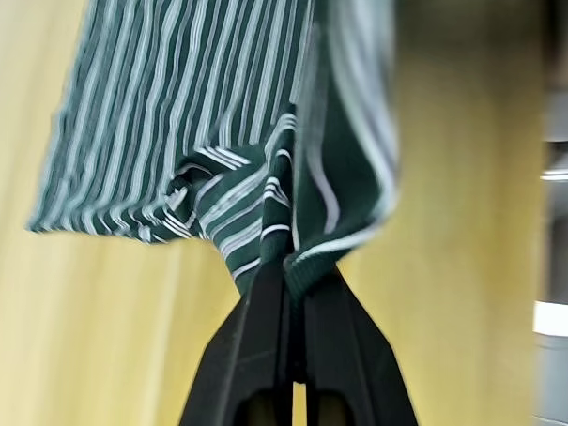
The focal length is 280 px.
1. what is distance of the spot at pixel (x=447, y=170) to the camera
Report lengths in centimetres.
16.4 centimetres.
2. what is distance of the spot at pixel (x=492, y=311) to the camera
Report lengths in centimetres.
13.7 centimetres.
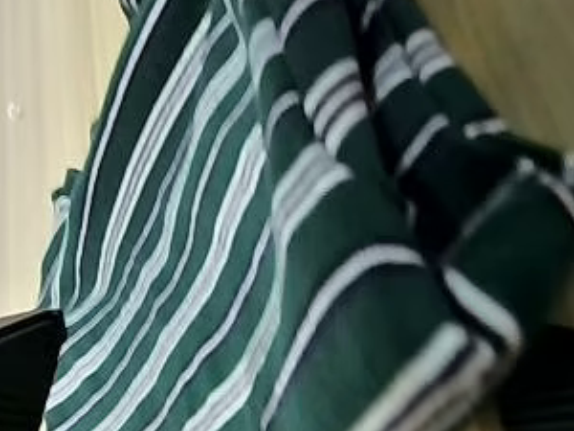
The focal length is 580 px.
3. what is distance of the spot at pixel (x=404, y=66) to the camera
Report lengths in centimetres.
10.9 centimetres.
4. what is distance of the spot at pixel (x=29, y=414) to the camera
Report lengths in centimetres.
7.9 centimetres.
